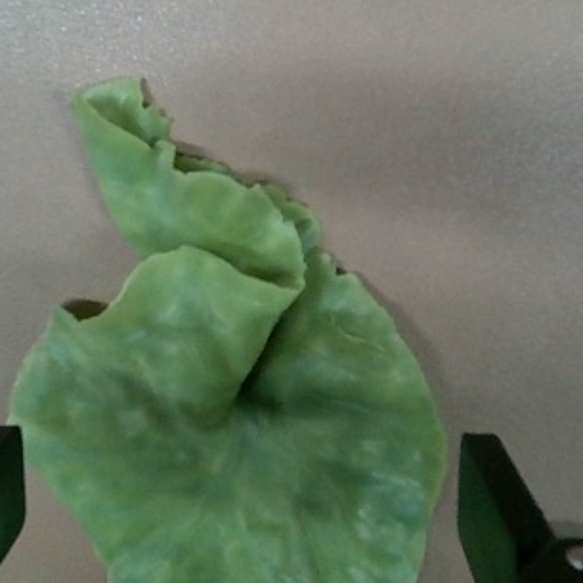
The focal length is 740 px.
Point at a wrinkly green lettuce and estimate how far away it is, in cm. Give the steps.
Location: (234, 427)
Edges: (41, 470), (357, 280)
Span in pixels = sqrt((357 - 41)^2 + (470 - 280)^2) = 369 px
True span ≈ 9.7 cm
Depth = focal length * true span / span in pixels = 740 * 9.7 / 369 = 19.5 cm
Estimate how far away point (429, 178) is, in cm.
18.2
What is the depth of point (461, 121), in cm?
17.9
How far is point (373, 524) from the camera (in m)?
0.193
